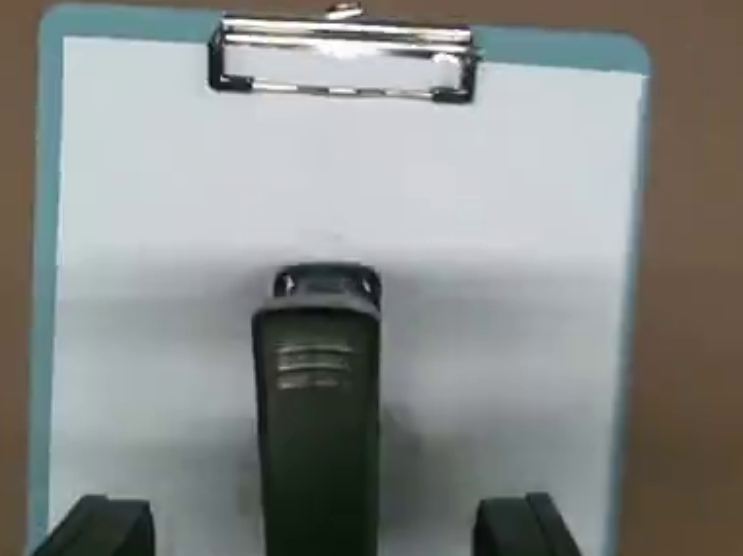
object width the metal clip: 1.3 in
real length of the metal clip: 3.8 in
3D dist the white paper at (168, 188) to the metal clip at (346, 57): 3.1 in
viewer distance to the black stapler: 8.1 in
